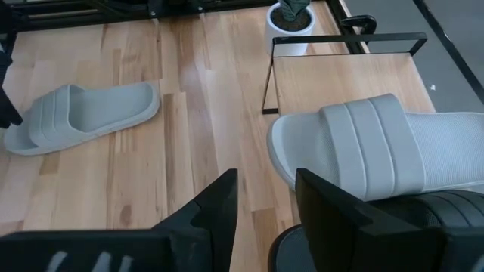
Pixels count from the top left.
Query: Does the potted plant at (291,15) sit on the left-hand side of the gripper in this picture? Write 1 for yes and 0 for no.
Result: 0
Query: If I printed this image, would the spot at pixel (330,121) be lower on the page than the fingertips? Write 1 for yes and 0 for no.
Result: 0
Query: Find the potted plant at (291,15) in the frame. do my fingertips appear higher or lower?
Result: lower
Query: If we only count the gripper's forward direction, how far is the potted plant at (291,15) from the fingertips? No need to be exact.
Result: 42 centimetres
